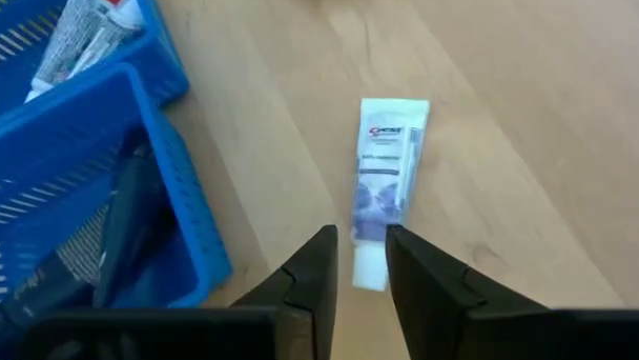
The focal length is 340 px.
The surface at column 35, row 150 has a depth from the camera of 7 in.
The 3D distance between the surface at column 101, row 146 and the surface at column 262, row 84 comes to 4 in.
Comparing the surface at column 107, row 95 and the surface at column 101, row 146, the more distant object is the surface at column 101, row 146.
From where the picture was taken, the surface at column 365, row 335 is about 6 in away.
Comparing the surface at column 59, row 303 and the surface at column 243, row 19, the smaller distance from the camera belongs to the surface at column 59, row 303.
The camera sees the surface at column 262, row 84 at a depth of 8 in.
